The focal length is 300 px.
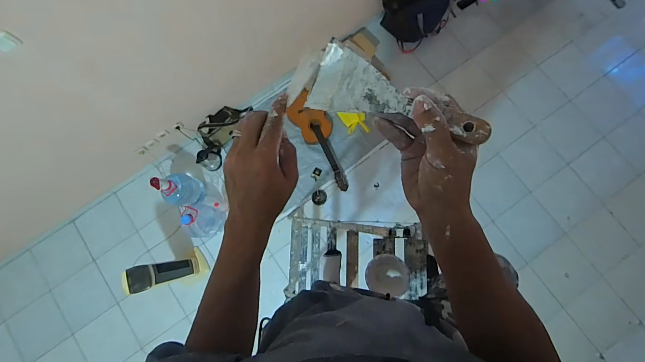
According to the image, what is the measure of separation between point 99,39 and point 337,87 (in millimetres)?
2072

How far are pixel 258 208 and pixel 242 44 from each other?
227.3 cm

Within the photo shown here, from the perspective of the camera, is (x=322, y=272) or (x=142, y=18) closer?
(x=322, y=272)

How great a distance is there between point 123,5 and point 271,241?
1834 mm

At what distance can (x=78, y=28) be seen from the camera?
163.6cm

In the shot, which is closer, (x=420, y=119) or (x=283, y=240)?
(x=420, y=119)

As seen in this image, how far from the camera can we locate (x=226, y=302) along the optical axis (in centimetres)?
37.9

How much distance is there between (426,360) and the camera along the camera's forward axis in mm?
298

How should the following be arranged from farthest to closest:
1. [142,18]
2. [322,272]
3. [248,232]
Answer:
[142,18], [322,272], [248,232]

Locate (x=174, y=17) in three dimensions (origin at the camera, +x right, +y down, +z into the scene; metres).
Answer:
(-0.964, -1.070, 1.969)

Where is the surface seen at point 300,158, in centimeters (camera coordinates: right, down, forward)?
(-19.2, -19.2, 257.9)

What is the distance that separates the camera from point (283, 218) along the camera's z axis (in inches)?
97.51

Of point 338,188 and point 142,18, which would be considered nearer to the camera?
point 142,18

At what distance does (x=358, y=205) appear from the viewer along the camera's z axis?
2.50 metres

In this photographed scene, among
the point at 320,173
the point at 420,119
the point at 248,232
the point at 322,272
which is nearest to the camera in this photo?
the point at 420,119

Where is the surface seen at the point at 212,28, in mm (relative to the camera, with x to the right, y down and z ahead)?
(-776, -1083, 2137)

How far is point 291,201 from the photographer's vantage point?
8.278 feet

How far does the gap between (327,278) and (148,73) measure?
1802mm

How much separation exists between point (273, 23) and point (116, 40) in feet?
3.47

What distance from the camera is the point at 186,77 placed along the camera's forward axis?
222.3cm

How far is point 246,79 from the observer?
2.45 m

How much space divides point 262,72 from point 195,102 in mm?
584

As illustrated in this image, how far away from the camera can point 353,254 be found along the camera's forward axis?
1244 mm
